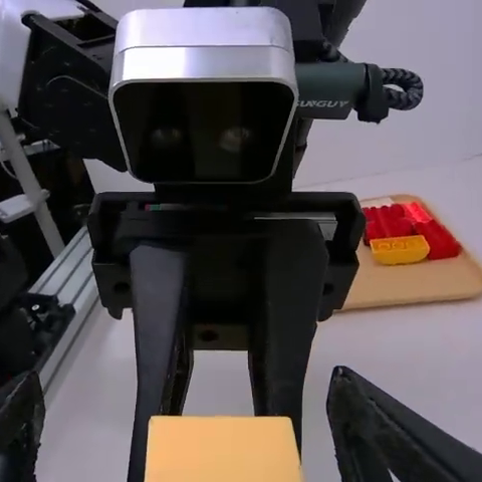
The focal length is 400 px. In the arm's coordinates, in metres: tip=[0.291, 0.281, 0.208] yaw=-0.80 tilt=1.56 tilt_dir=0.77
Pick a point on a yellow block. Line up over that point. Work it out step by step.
Yellow block: at (190, 449)
Where the gripper would land: below the image
Offset right in the image ≈ 0.000 m
Offset up in the image ≈ -0.016 m, after correcting for the viewing angle (in raw pixels, the point is above the landing spot)
Image right, in the arm's axes = (cos(yaw), sin(yaw)) = (cos(-0.80), sin(-0.80)) = (0.697, -0.717)
Image up, in the arm's axes = (-sin(yaw), cos(yaw)) = (0.717, 0.697)
Move = offset right × image right + offset up × image up = 0.000 × (0.697, -0.717) + (-0.016) × (0.717, 0.697) = (-0.011, -0.011) m
Target = tip + move = (0.291, 0.281) + (-0.011, -0.011) = (0.280, 0.270) m
Length of the move = √((-0.011)² + (-0.011)²) = 0.016 m
Lined up to begin with (within 0.02 m)? 0.016 < 0.02, so yes
